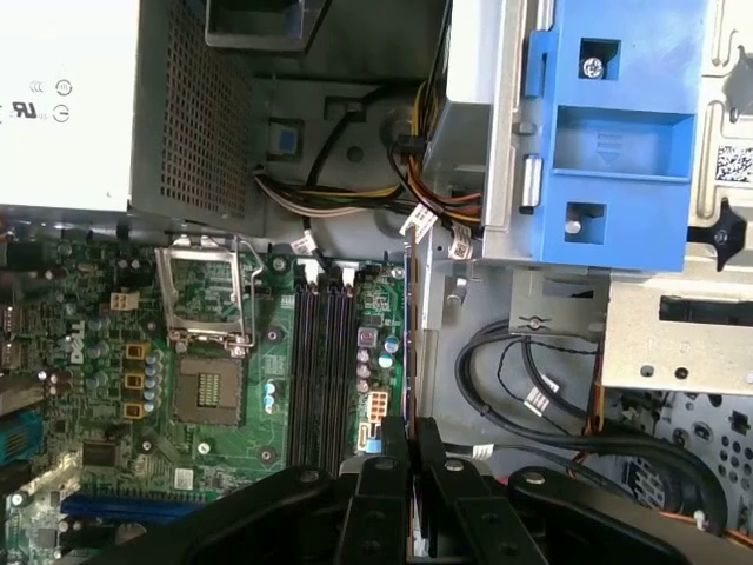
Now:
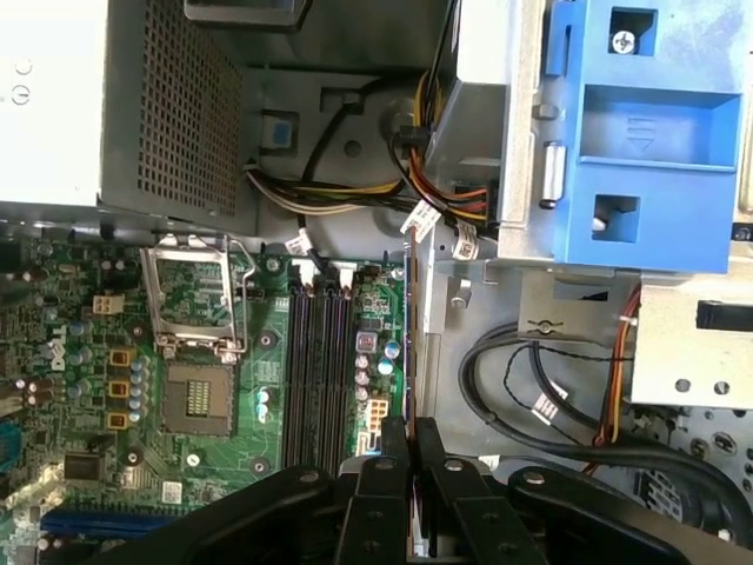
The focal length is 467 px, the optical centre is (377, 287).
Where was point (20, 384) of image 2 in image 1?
[42, 376]
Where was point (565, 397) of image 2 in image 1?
[556, 390]
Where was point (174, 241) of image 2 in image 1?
[188, 242]
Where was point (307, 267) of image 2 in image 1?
[312, 266]
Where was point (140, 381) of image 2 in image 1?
[154, 374]
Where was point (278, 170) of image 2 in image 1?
[284, 174]
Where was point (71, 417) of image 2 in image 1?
[88, 407]
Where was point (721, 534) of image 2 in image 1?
[697, 515]
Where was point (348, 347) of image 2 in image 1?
[350, 342]
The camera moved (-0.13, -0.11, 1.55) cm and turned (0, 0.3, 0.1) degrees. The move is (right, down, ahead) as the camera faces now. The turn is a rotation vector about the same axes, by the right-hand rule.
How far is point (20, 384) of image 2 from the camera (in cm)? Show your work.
Same point in image 1: (42, 376)
Lens distortion: small
Corrected for the turn = (42, 376) rotated by (0, -0.3, -0.1) degrees = (38, 377)
Disparity in x = 38 - 20 = 18 px
Pixels from centre = 38 - 377 = -339 px
Depth = (focal length * move right - pixels from centre * move ahead) / disparity = (467 * (-0.13) - (-339) * 1.55) / 18 = (-60.71 - (-525.45)) / 18 = 464.74 / 18 = 25.8 cm
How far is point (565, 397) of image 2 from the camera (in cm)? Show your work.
Same point in image 1: (556, 390)
Lens distortion: small
Corrected for the turn = (556, 390) rotated by (0, -0.3, -0.1) degrees = (553, 389)
Disparity in x = 553 - 565 = -12 px
Pixels from centre = 553 - 377 = 176 px
Depth = (focal length * move right - pixels from centre * move ahead) / disparity = (467 * (-0.13) - 176 * 1.55) / (-12) = (-60.71 - 272.8) / (-12) = -333.51 / (-12) = 27.8 cm
